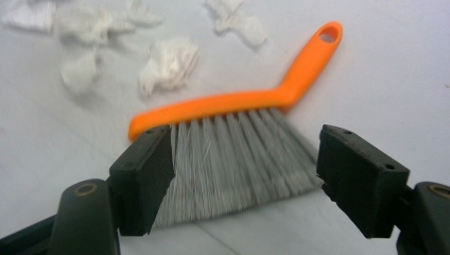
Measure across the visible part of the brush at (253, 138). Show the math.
Real size ≈ 7.7 cm
Opposite edges: (232, 93), (282, 197)
Apparent size = √((282 − 232)² + (197 − 93)²) = 115 px
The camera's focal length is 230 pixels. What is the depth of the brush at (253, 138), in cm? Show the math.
Depth = focal length × real size ÷ apparent size = 230 × 7.7 ÷ 115 = 15.4 cm
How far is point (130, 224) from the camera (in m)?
0.069
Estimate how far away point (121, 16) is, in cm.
22.3
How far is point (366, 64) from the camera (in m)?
0.207
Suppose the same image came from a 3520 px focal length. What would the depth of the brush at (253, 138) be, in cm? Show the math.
Depth = focal length × real size ÷ apparent size = 3520 × 7.7 ÷ 115 = 235.7 cm
